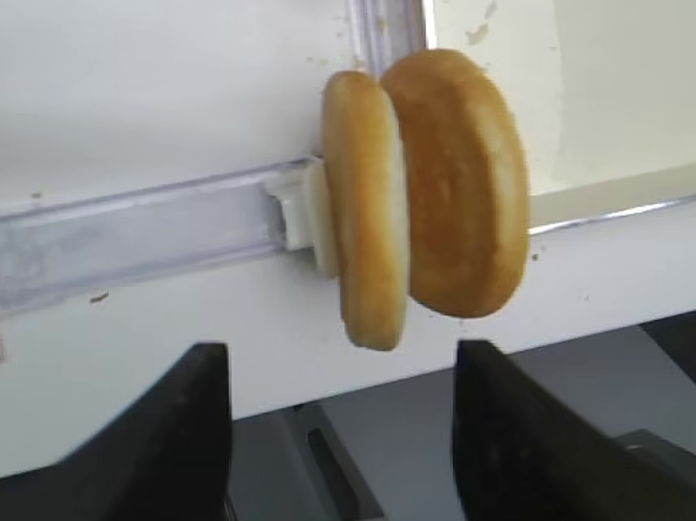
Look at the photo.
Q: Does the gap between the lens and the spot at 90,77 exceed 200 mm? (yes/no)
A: yes
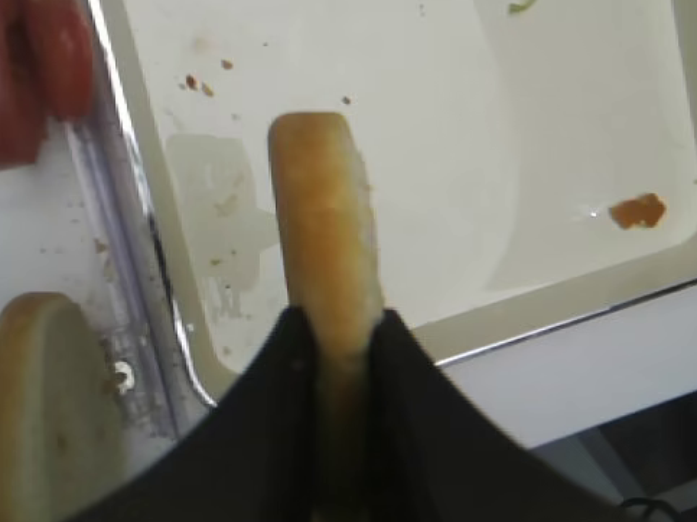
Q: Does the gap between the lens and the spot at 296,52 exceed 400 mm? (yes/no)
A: no
